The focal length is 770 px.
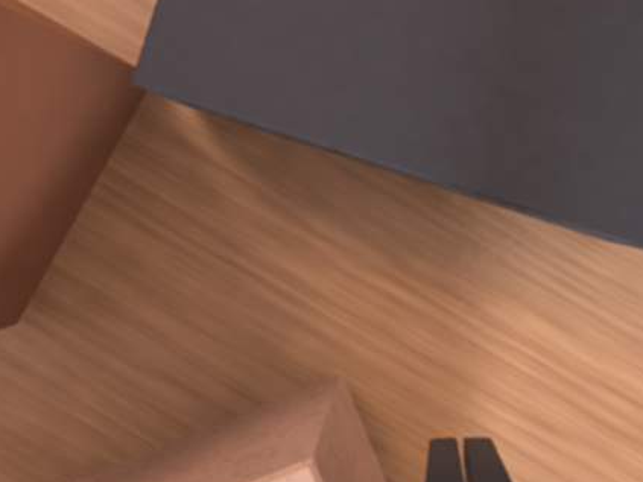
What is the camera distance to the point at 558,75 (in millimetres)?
106

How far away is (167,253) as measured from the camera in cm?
14.7

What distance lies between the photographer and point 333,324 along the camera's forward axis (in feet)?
0.47

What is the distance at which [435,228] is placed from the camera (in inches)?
5.58

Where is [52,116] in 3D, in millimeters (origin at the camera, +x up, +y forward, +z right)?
(19, 118, -40)

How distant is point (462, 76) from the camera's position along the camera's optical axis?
10.7 centimetres

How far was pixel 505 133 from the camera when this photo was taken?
10.7 centimetres

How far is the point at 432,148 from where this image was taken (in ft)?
0.36

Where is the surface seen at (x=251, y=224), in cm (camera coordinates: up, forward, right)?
(0.3, 14.5, -1.3)

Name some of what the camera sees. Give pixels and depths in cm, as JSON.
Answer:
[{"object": "block", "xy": [453, 9], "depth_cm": 10.7}]

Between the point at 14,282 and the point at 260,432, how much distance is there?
0.05 metres

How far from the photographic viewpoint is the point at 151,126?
0.480 ft
